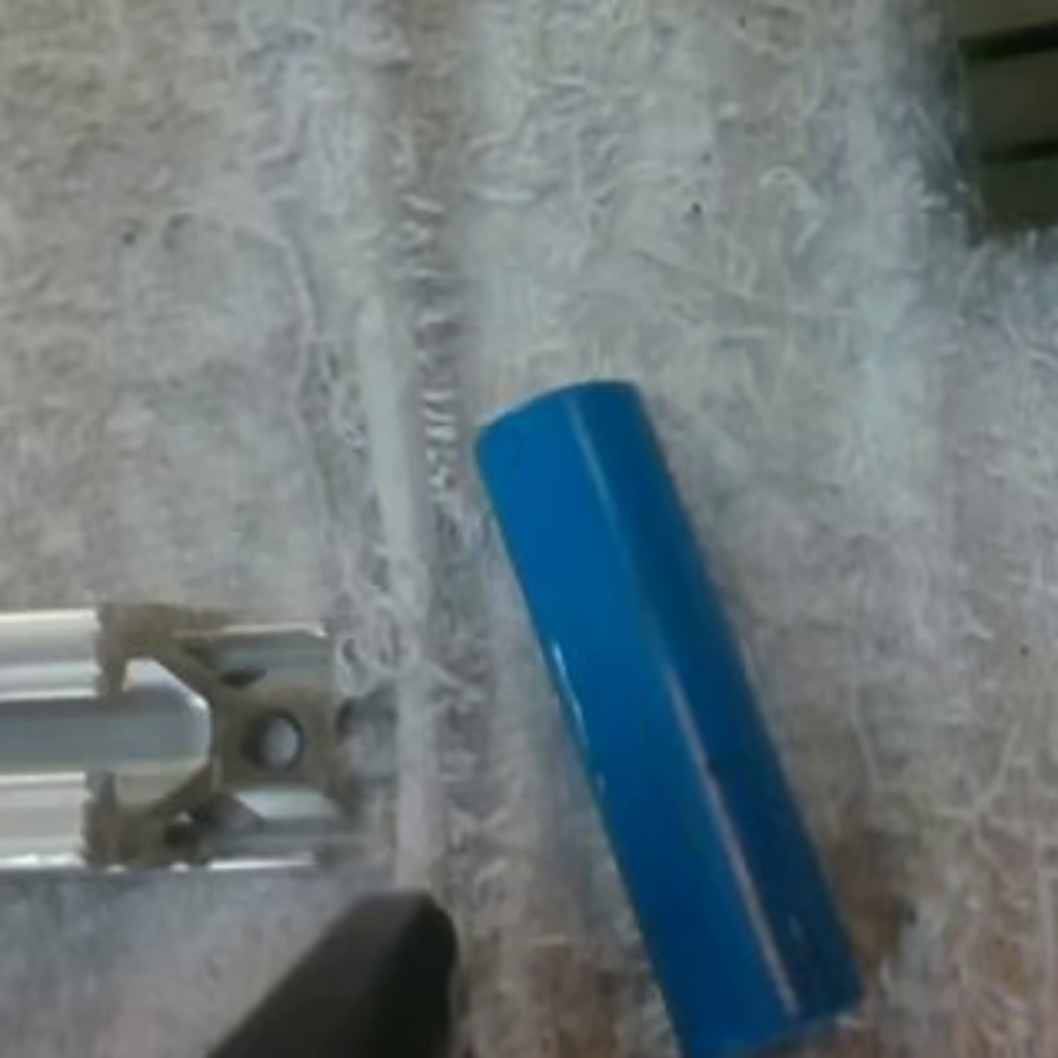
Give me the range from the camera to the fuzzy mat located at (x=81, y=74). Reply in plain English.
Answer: About 9.2 inches.
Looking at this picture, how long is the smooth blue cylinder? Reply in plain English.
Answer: Best guess, 2.6 inches.
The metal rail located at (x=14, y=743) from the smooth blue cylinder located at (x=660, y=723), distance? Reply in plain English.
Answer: Best guess: 2.4 inches.
